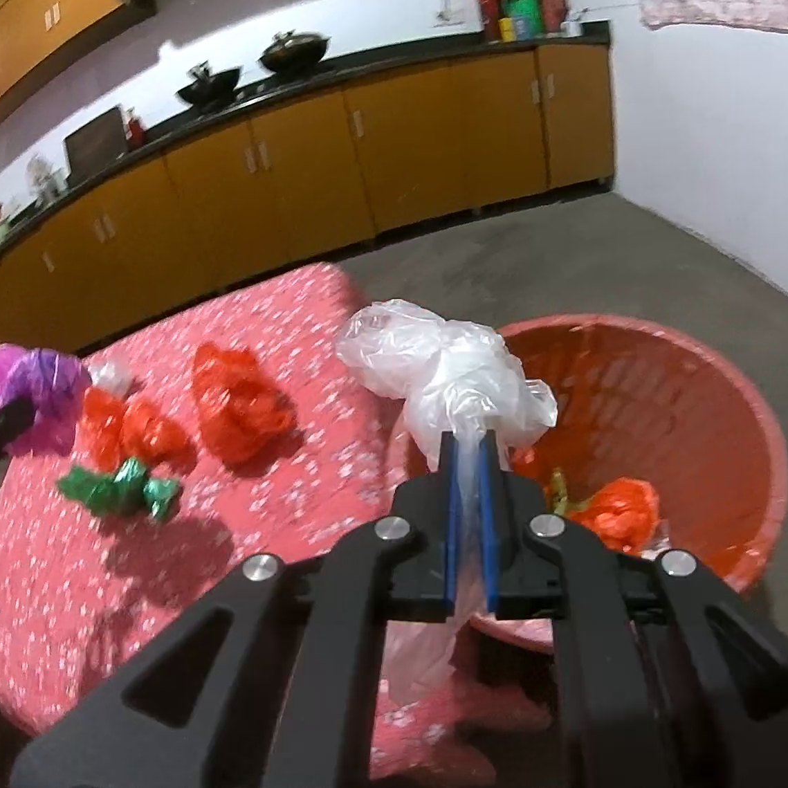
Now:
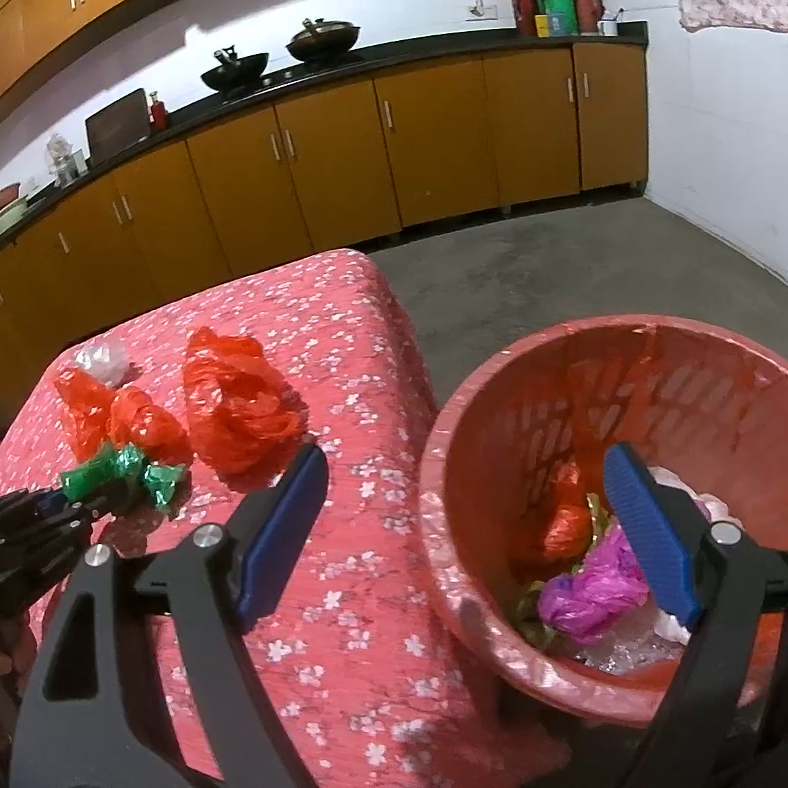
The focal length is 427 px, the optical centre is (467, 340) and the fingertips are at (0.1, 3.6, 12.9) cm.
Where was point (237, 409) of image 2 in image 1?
[241, 408]
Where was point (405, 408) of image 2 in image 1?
[376, 403]
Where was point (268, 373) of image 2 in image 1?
[264, 379]
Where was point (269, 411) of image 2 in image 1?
[267, 410]
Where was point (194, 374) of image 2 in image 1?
[204, 380]
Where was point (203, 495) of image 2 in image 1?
[211, 484]
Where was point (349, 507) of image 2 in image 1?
[332, 485]
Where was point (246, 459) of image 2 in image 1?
[248, 450]
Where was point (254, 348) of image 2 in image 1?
[251, 358]
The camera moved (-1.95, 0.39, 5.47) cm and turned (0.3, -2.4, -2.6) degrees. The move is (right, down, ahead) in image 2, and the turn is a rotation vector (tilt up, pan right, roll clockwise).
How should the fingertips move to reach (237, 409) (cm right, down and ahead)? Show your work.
In image 1: (241, 408)
Lens distortion: too large to triangulate
Depth ≈ 21.5 cm
Right of the camera ≈ -13.1 cm
Down from the camera ≈ 4.0 cm
From the fingertips = (right, down, depth) − fingertips = (-13.1, 4.0, 21.5) − (0.1, 3.6, 12.9) = (-13.2, 0.4, 8.6) cm
Between the fingers? no
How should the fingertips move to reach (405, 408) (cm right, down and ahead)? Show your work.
In image 1: (376, 403)
Lens distortion: too large to triangulate
Depth ≈ 30.0 cm
Right of the camera = (x − centre x) × depth ÷ focal length = (405 − 467) × 30.0 ÷ 427 = -4.4 cm
Down from the camera = (y − centre y) × depth ÷ focal length = (408 − 340) × 30.0 ÷ 427 = 4.8 cm
From the fingertips = (right, down, depth) − fingertips = (-4.4, 4.8, 30.0) − (0.1, 3.6, 12.9) = (-4.5, 1.2, 17.1) cm
Between the fingers? no
